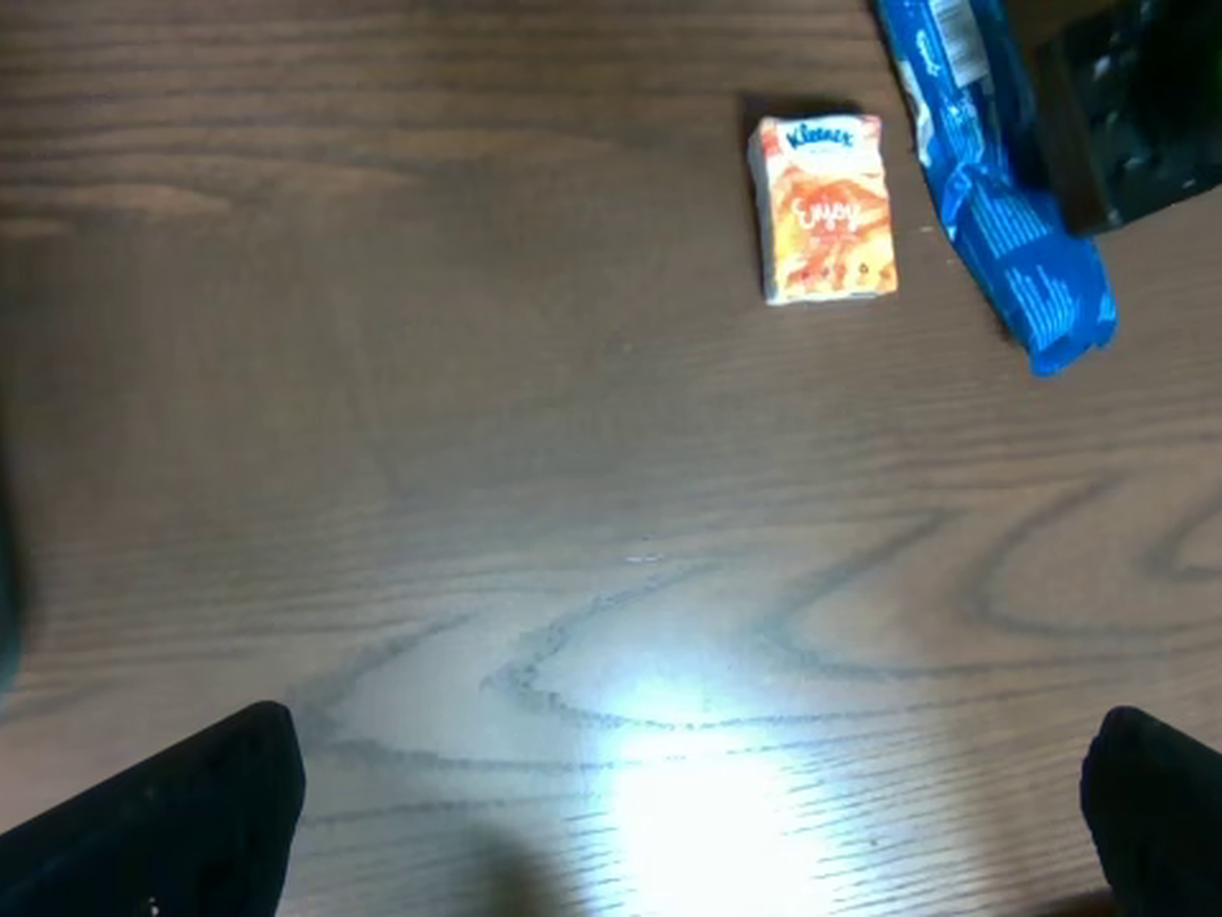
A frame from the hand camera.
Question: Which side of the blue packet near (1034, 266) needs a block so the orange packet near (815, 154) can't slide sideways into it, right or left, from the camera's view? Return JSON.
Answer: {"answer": "left"}

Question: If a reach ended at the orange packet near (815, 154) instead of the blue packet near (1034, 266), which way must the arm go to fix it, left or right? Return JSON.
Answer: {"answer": "right"}

